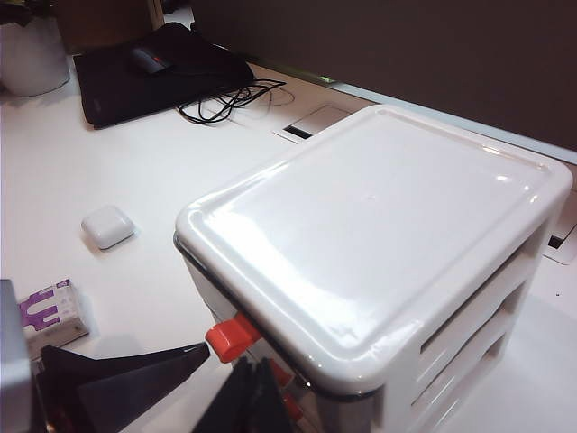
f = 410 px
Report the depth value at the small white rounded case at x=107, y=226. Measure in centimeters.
43.7

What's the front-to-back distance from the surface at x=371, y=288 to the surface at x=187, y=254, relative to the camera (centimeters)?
3.9

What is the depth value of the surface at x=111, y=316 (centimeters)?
37.1

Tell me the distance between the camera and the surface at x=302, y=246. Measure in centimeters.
19.0

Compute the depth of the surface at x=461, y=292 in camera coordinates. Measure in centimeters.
16.3

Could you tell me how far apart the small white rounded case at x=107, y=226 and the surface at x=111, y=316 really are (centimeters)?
10.8

